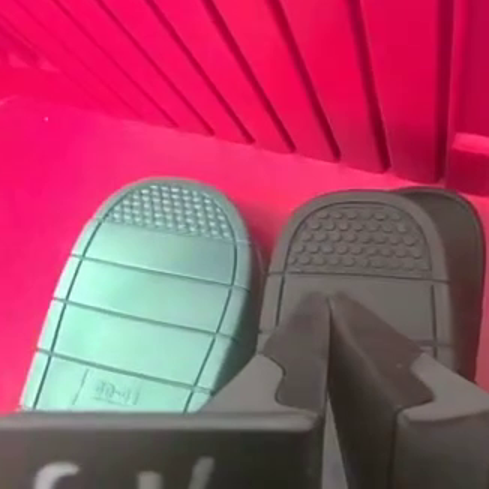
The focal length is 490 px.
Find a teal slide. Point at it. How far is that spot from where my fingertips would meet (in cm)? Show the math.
Where the fingertips would meet: pixel (331, 305), depth ≈ 10.9 cm
Teal slide: pixel (146, 341), depth ≈ 23.0 cm
Ahead = object depth - fingertip depth = 23.0 - 10.9 = 12.1 cm
Right of the fingertips ≈ -7.6 cm
Down from the fingertips ≈ 3.8 cm
Straight-line distance = sqrt(ahead^2 + right^2 + down^2) = sqrt(12.1^2 + (-7.6)^2 + 3.8^2) = 14.8 cm
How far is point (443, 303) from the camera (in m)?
0.18
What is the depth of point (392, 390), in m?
0.06
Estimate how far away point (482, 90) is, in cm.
19.6
